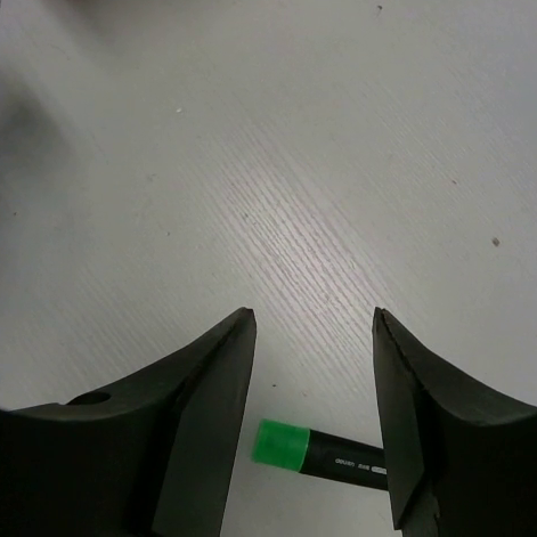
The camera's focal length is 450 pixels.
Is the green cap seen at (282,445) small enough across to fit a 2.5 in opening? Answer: Yep.
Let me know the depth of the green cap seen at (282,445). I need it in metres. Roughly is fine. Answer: Looks like 0.28 m.
